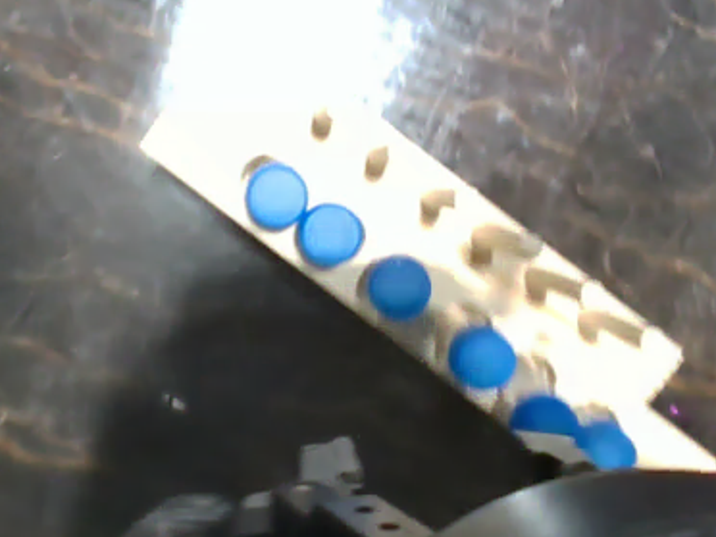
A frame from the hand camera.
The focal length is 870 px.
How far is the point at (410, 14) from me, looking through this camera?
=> 15.0 inches
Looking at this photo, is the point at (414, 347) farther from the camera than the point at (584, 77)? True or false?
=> false
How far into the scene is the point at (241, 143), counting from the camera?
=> 11.7 inches
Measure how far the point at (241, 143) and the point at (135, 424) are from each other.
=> 6.2 inches
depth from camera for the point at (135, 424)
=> 15.3 inches
